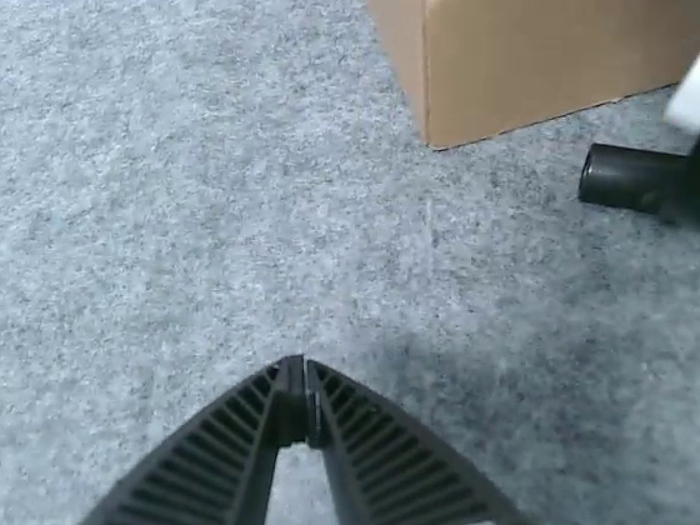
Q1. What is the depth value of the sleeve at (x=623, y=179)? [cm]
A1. 17.2 cm

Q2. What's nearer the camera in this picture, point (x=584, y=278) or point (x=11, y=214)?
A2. point (x=584, y=278)

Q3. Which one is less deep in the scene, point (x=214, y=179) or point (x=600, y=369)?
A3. point (x=600, y=369)

